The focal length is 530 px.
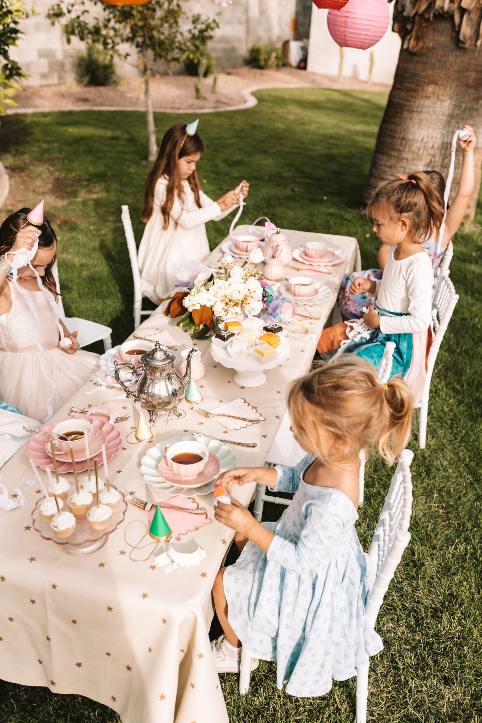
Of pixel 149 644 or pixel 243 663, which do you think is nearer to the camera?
pixel 149 644

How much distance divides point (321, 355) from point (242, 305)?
1161mm

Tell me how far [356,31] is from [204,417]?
2.41 meters

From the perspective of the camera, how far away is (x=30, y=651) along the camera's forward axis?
1.78 meters

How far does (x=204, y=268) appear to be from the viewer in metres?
3.19

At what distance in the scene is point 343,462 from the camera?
183 centimetres

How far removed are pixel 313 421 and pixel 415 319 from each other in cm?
168

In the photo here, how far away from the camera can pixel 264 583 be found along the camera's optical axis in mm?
1953

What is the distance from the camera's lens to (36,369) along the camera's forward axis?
3.01 m

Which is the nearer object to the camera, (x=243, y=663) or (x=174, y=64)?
(x=243, y=663)

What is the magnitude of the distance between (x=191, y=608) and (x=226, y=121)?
14277mm

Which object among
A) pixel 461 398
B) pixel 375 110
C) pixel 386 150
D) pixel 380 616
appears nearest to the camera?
pixel 380 616

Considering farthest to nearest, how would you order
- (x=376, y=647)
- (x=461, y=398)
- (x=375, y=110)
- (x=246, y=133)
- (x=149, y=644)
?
(x=375, y=110) > (x=246, y=133) > (x=461, y=398) > (x=376, y=647) > (x=149, y=644)

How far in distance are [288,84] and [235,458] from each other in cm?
2123

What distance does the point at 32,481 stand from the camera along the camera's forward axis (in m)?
1.99

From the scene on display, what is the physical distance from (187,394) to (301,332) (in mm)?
973

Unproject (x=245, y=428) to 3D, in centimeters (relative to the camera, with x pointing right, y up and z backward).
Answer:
(2, -30, -233)

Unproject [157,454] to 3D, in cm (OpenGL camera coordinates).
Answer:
(-34, -38, -212)

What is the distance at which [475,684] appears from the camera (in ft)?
8.02

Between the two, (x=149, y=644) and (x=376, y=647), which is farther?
(x=376, y=647)

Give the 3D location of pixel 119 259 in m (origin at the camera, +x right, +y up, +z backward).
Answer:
(-1.54, 1.29, -6.68)

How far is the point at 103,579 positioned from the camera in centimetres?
163

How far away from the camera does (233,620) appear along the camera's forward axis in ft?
6.70
